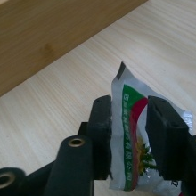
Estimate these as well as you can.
Depth-wise, which is further back, the surface at (12, 16) or the tea packet at (129, 126)?

The surface at (12, 16) is more distant.

Work out how far the surface at (28, 95) is from the camera's viewpoint.

192mm.

how far away is the surface at (13, 58) from the camera in this shot

Maybe 180mm.

What is the depth value of the surface at (34, 13)?

The surface at (34, 13) sits about 165mm away.

Depth to the surface at (122, 164), please.

Close to 99mm.

